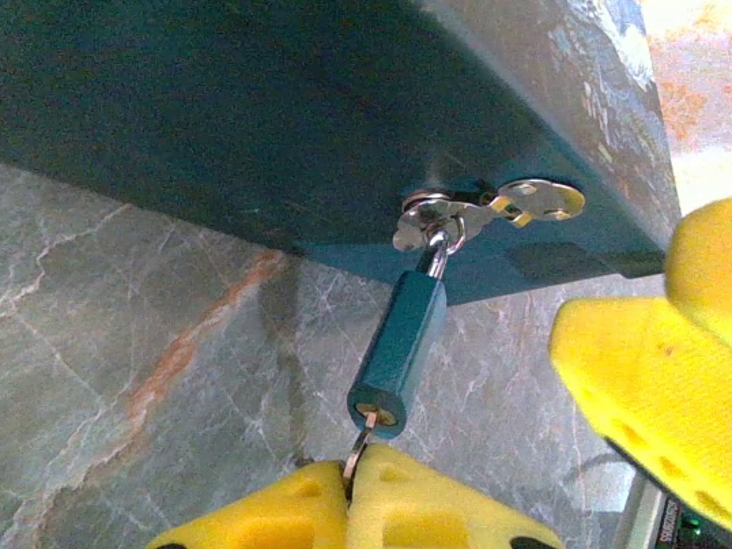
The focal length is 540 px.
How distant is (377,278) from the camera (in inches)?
6.23

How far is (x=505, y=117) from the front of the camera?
7.7cm

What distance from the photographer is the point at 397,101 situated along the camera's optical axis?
0.238 ft

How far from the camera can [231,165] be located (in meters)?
0.090

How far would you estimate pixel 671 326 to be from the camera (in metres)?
0.126

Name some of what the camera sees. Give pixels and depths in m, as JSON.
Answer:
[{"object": "key", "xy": [359, 450], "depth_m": 0.090}]

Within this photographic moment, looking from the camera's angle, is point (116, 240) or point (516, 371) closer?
point (116, 240)

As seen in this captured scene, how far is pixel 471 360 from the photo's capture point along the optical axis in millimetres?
200

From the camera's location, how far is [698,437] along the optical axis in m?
0.119

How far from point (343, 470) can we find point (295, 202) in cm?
5.1

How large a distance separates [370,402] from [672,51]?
608mm

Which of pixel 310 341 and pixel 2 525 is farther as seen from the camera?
pixel 310 341

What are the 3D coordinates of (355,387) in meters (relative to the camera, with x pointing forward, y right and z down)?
(0.090, -0.002, 0.019)

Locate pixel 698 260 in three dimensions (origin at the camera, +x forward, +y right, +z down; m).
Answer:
(0.071, 0.044, -0.002)

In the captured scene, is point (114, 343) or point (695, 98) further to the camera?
point (695, 98)

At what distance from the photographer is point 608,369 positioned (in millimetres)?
123

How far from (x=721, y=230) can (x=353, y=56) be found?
52 millimetres
